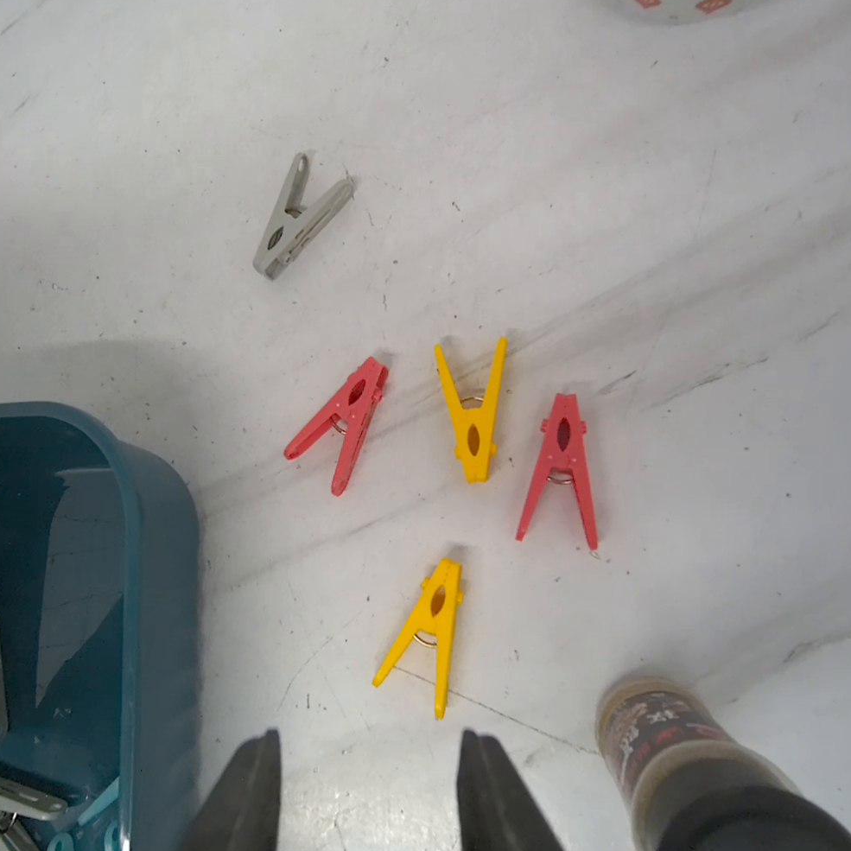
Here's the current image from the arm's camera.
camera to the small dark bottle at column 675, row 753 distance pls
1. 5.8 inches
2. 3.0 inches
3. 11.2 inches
1. 5.8 inches

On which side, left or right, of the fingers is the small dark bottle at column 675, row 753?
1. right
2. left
1. right

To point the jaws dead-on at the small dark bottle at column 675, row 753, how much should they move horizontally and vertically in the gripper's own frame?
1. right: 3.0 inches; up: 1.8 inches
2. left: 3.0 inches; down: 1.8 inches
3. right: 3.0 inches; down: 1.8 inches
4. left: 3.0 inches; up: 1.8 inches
3. right: 3.0 inches; down: 1.8 inches

